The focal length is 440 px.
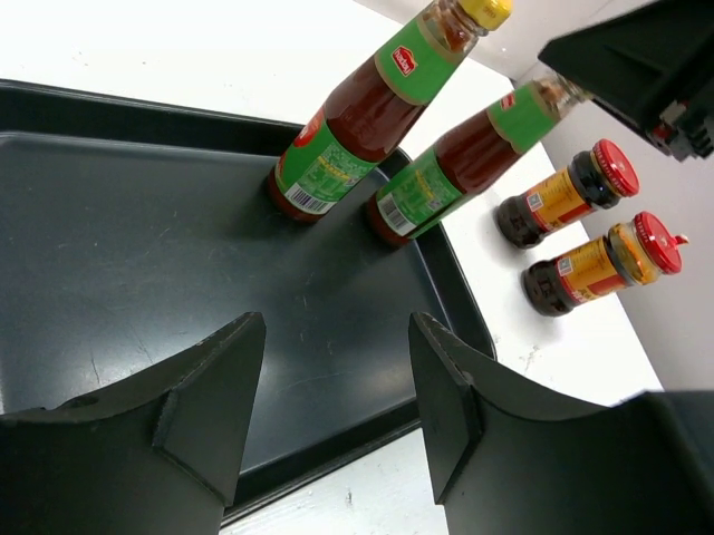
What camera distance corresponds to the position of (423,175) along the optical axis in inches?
12.50

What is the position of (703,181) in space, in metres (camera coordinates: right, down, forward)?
(0.505, -0.132, 0.612)

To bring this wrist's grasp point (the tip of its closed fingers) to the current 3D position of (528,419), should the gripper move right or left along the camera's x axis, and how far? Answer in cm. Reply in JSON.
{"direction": "right", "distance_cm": 2.6}

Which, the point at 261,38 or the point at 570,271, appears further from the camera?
the point at 570,271

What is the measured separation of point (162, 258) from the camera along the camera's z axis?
25.4cm

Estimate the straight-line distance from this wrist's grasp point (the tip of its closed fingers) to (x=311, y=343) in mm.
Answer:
145

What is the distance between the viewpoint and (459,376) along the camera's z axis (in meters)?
0.09

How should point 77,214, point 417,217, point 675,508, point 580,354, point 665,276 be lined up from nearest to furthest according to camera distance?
point 675,508 → point 77,214 → point 417,217 → point 580,354 → point 665,276

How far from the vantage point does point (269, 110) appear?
36.1 centimetres

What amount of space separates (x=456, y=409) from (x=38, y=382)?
7.77 inches

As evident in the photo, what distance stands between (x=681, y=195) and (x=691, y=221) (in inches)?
1.59

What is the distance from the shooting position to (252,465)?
0.770 feet

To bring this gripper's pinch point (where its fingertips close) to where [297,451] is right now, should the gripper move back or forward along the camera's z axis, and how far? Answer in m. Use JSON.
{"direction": "forward", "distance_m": 0.103}

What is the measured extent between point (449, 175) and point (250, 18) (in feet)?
0.82

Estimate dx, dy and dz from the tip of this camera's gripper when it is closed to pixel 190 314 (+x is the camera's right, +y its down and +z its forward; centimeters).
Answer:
(-8.6, 0.7, 10.0)

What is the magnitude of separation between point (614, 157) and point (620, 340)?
28.2 cm

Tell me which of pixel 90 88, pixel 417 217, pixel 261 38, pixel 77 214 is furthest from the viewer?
pixel 261 38

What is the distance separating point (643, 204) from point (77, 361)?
765 mm

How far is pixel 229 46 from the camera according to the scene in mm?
365

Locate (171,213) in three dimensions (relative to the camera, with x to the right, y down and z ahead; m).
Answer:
(-0.110, -0.037, 0.269)

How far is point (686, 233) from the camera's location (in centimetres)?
63.0

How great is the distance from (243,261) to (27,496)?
0.793 feet

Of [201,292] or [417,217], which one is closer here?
[201,292]

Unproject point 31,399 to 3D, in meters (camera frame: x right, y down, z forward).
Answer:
(-0.141, 0.056, 0.191)

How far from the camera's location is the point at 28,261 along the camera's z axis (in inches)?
8.37

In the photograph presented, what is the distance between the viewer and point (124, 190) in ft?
0.84

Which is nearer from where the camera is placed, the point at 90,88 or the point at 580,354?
the point at 90,88
